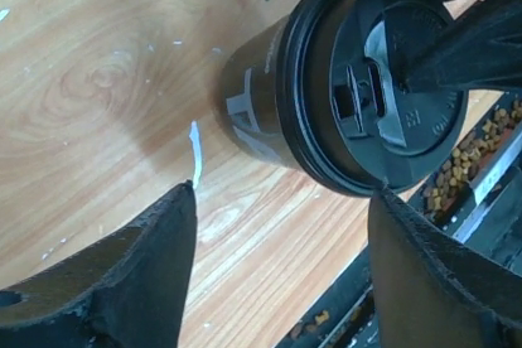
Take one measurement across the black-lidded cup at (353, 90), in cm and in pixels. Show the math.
Real size ≈ 8.1 cm
Opposite edges: (290, 13), (424, 177)
Apparent size = √((424 − 290)² + (177 − 13)²) = 212 px
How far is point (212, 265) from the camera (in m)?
0.277
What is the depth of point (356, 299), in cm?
34.8
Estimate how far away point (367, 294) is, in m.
0.351
